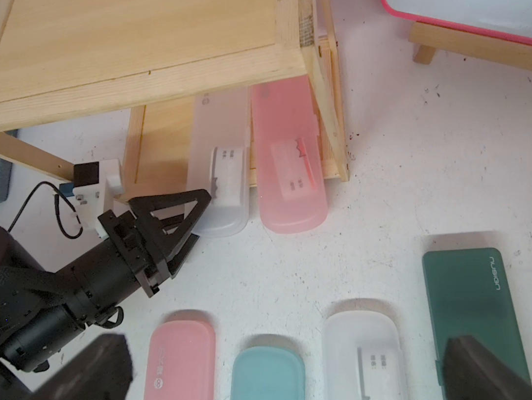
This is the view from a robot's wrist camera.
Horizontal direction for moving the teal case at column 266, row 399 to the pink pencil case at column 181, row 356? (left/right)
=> left
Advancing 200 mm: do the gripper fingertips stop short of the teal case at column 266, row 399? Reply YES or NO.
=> NO
